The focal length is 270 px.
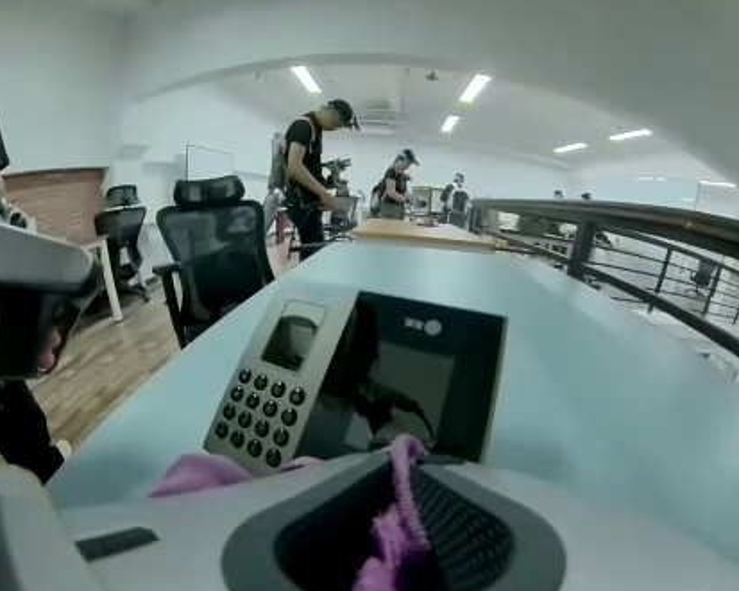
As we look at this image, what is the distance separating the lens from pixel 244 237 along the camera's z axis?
1324 millimetres

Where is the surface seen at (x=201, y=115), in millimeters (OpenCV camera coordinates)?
(-2517, -2675, 3343)

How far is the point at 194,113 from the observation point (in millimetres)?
3204

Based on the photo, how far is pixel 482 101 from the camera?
4.213 meters

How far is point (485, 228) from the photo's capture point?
2.136 m

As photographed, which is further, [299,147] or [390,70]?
[390,70]

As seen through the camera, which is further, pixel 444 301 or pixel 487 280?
pixel 487 280

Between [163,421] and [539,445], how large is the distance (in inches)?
11.80

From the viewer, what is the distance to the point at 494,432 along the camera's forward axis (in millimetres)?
181

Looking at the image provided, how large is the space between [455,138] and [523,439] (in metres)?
6.724

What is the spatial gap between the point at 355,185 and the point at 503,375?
20.579 feet

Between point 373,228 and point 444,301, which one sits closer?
point 444,301

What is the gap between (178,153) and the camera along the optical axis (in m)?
3.126

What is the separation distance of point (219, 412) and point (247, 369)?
3.3 cm

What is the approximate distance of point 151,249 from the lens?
290.1 centimetres

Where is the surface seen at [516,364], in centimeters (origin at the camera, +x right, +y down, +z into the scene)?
(16.8, 7.8, 27.6)

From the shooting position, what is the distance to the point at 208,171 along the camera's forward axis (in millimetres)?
3728

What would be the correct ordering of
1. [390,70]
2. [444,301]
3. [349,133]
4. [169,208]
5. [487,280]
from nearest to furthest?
[444,301]
[487,280]
[169,208]
[390,70]
[349,133]

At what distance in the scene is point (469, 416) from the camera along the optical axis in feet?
0.381

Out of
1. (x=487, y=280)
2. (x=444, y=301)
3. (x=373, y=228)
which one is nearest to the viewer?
(x=444, y=301)

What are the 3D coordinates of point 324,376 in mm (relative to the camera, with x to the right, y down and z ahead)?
(-25, 45, 146)

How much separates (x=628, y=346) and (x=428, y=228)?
5.390ft

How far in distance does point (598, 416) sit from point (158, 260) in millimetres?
4117
